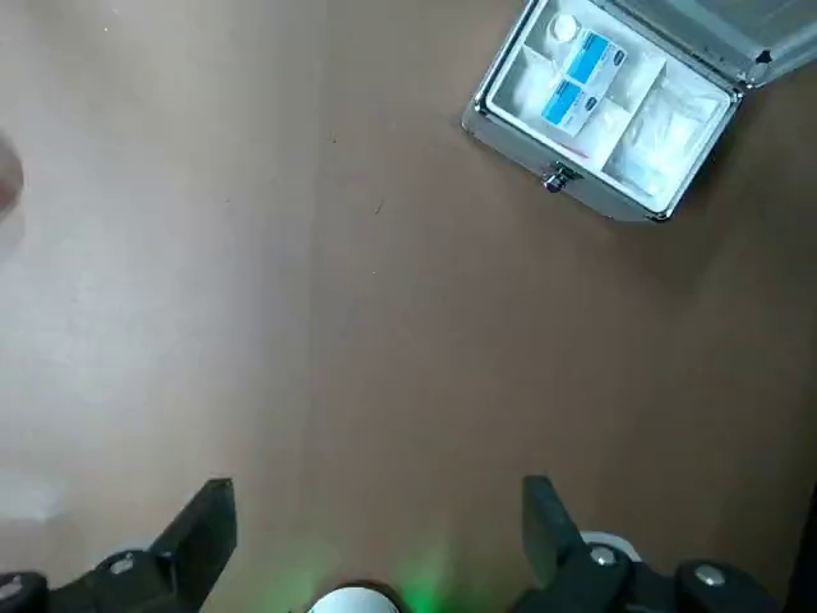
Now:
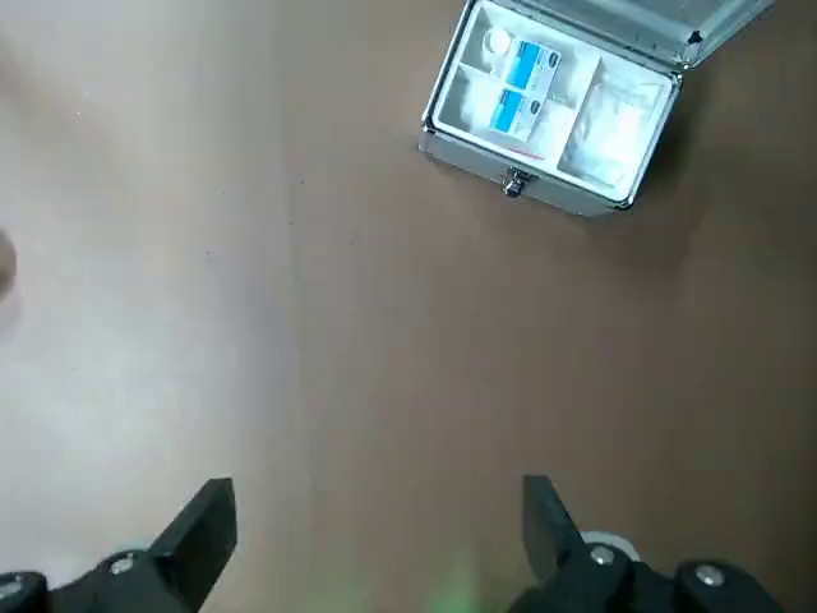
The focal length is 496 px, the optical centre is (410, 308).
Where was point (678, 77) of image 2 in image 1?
[738, 95]
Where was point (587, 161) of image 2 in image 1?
[631, 166]
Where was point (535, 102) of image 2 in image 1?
[592, 99]
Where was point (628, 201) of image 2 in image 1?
[666, 214]
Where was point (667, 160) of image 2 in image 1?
[703, 175]
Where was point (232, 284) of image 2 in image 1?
[250, 236]
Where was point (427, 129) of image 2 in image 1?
[478, 109]
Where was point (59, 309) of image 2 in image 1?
[65, 237]
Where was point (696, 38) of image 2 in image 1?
[765, 58]
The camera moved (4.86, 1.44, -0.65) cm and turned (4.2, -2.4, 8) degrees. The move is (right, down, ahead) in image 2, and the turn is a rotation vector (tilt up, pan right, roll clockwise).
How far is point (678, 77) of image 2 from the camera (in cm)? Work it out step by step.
In image 1: (738, 95)
Lens distortion: small
Corrected for the turn = (738, 95) rotated by (-4.2, 2.4, -8) degrees = (727, 87)
Parallax in x = 727 - 678 = 49 px
Pixels from centre = 727 - 410 = 317 px
Depth = (focal length * move right - pixels from centre * move ahead) / parallax = (496 * 4.86 - 317 * (-0.65)) / 49 = (2410.56 - (-206.05)) / 49 = 2616.61 / 49 = 53.4 cm
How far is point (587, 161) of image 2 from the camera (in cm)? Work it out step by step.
In image 1: (631, 166)
Lens distortion: small
Corrected for the turn = (631, 166) rotated by (-4.2, 2.4, -8) degrees = (632, 172)
Parallax in x = 632 - 587 = 45 px
Pixels from centre = 632 - 410 = 222 px
Depth = (focal length * move right - pixels from centre * move ahead) / parallax = (496 * 4.86 - 222 * (-0.65)) / 45 = (2410.56 - (-144.3)) / 45 = 2554.86 / 45 = 56.8 cm
